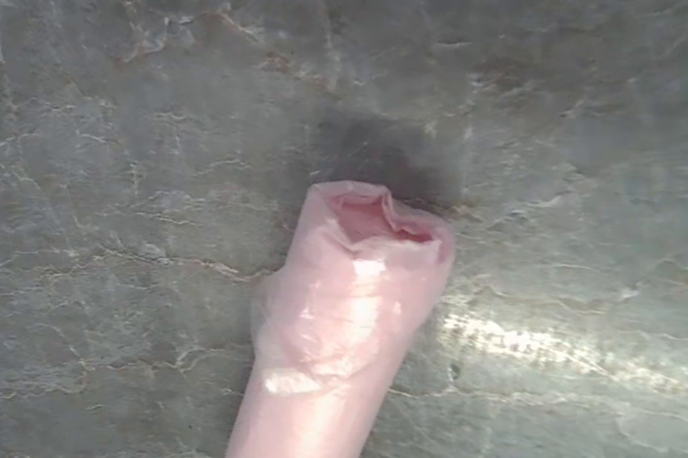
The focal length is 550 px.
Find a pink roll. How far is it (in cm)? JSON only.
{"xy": [357, 285], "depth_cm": 15.3}
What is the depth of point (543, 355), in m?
0.195
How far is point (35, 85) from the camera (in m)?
0.218
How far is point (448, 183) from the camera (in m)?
0.185
